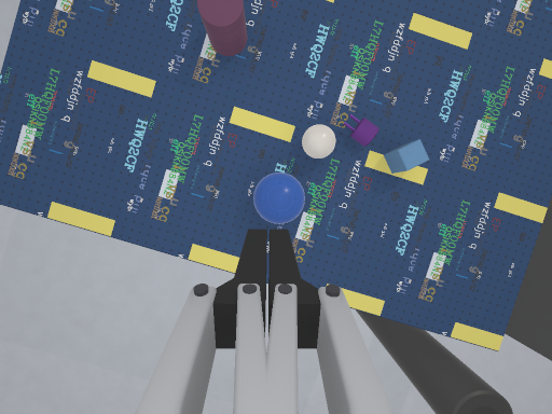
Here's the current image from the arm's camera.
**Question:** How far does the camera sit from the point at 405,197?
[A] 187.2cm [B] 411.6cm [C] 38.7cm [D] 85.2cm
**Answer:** [C] 38.7cm

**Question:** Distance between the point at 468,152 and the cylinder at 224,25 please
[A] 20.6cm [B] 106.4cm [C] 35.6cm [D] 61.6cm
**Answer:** [C] 35.6cm

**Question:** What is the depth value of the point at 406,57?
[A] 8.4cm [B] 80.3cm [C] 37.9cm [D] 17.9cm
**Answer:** [C] 37.9cm

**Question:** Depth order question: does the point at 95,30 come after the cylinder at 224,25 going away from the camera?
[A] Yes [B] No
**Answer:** [A] Yes

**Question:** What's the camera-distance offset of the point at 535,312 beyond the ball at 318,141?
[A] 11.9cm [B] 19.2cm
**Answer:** [B] 19.2cm

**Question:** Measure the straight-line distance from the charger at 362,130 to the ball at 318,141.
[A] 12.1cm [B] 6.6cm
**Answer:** [B] 6.6cm

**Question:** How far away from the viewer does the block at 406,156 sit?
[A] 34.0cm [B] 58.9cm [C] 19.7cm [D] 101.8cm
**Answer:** [A] 34.0cm

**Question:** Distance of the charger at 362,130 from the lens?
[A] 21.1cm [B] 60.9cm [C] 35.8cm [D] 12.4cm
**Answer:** [C] 35.8cm

